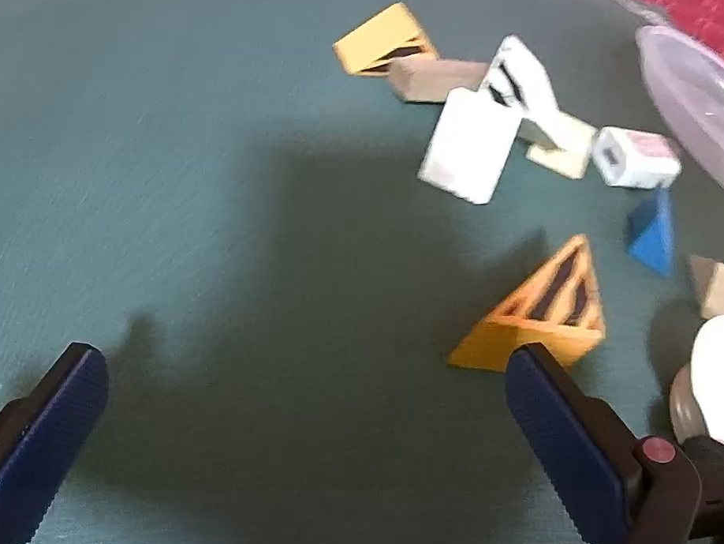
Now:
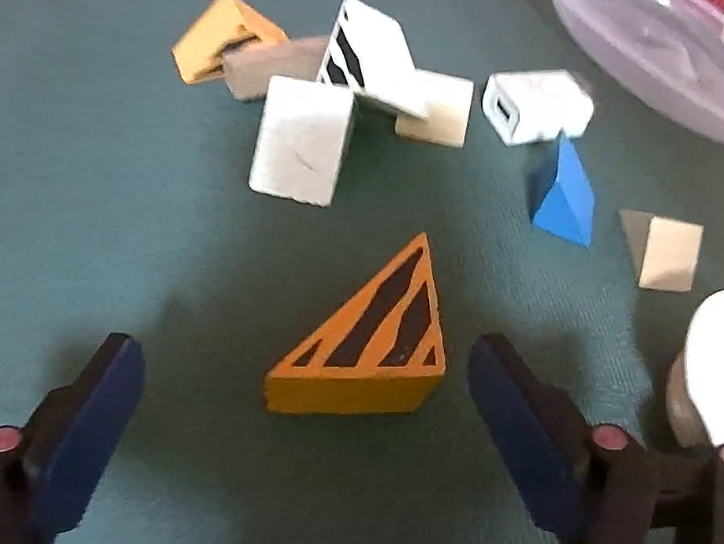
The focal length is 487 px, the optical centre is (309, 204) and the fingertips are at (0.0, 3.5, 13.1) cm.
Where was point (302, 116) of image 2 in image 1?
[477, 126]
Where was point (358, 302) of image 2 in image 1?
[540, 274]
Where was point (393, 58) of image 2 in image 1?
[543, 94]
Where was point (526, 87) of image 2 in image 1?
[631, 141]
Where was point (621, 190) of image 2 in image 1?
[691, 239]
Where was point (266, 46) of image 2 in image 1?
[430, 59]
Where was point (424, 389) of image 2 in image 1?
[586, 347]
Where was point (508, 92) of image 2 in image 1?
[619, 143]
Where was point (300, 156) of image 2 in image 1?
[469, 160]
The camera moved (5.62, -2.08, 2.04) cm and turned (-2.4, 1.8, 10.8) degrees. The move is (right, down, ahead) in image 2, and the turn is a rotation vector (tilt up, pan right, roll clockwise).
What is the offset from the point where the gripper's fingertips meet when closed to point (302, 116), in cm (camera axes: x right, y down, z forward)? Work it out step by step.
Same point in image 1: (477, 126)
Lens distortion: small
Without the rotation = (477, 126) rotated by (2.4, -1.8, -10.8) degrees = (442, 77)
Parallax in x = 442 − 302 = 140 px
Pixels from centre = 442 − 309 = 133 px
Depth = (focal length × move right − pixels from centre × move ahead) ÷ parallax = (487 × 5.62 − 133 × 2.04) ÷ 140 = (2736.94 − 271.32) ÷ 140 = 2465.62 ÷ 140 = 17.6 cm
Right of the camera = (x − centre x) × depth ÷ focal length = (302 − 309) × 17.6 ÷ 487 = -0.3 cm
Down from the camera = (y − centre y) × depth ÷ focal length = (116 − 204) × 17.6 ÷ 487 = -3.2 cm
From the fingertips = (right, down, depth) − fingertips = (-0.3, -3.2, 17.6) − (0.0, 3.5, 13.1) = (-0.3, -6.7, 4.5) cm
Is that point where the fingertips would close? no
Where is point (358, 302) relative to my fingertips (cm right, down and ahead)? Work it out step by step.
Same point in image 1: (540, 274)
Lens distortion: too large to triangulate
Estimated depth ≈ 11.6 cm
Right of the camera = (x − centre x) × depth ÷ focal length = (358 − 309) × 11.6 ÷ 487 = 1.2 cm
Down from the camera = (y − centre y) × depth ÷ focal length = (302 − 204) × 11.6 ÷ 487 = 2.3 cm
From the fingertips = (right, down, depth) − fingertips = (1.2, 2.3, 11.6) − (0.0, 3.5, 13.1) = (1.2, -1.2, -1.5) cm
Is that point where the fingertips would close? maybe
